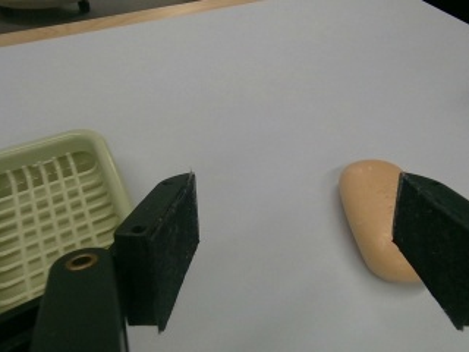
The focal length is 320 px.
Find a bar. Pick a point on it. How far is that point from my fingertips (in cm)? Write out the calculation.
Where the fingertips would meet: pixel (289, 197), depth ≈ 11.4 cm
Bar: pixel (371, 213), depth ≈ 20.0 cm
Ahead = object depth - fingertip depth = 20.0 - 11.4 = 8.6 cm
Right of the fingertips ≈ 5.9 cm
Down from the fingertips ≈ 1.6 cm
Straight-line distance = √(ahead² + right² + down²) = √(8.6² + 5.9² + 1.6²) = 10.6 cm
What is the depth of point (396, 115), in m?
0.30
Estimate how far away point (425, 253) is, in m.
0.09
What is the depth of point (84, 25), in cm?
37.2
